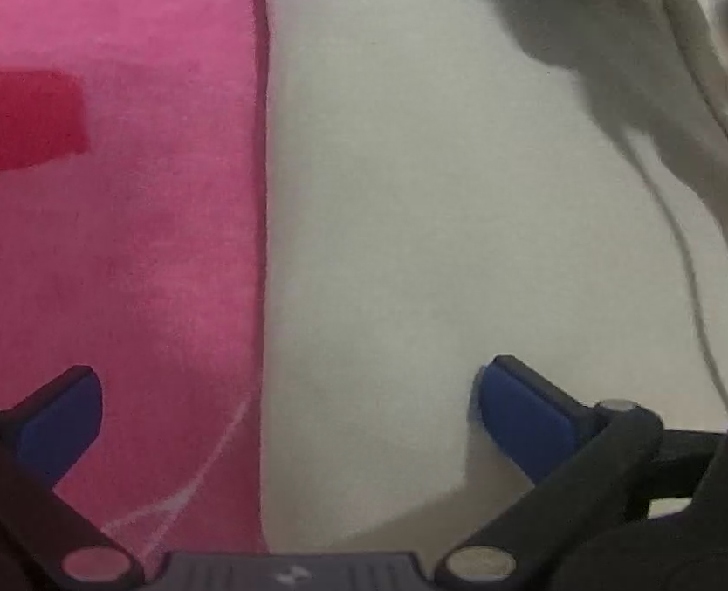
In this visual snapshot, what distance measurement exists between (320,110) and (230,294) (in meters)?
0.06

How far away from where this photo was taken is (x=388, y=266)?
6.69 inches

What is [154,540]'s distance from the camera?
0.15 meters

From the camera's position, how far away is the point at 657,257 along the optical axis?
0.19 meters

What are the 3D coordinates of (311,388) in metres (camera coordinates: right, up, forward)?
(-0.012, -0.023, 0.157)

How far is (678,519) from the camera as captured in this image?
0.232 feet

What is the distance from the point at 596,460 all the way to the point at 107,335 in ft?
0.43

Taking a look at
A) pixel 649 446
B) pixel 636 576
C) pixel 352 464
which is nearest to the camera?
pixel 636 576

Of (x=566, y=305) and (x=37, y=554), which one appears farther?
(x=566, y=305)

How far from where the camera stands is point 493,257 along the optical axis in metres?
0.18

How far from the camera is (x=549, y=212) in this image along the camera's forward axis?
0.607ft

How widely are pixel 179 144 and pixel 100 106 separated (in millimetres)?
29

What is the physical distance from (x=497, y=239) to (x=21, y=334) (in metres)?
0.13

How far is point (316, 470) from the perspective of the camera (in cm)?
15.1

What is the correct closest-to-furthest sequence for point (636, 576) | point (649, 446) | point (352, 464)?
point (636, 576) < point (649, 446) < point (352, 464)

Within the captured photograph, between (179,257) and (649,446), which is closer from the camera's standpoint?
(649,446)

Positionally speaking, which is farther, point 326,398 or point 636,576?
point 326,398

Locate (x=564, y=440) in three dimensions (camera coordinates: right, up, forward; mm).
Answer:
(37, -27, 116)

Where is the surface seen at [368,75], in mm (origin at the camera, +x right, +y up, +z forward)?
(2, 64, 185)

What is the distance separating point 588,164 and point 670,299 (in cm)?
4.9

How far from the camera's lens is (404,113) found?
0.604 ft

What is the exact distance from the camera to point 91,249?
0.17m
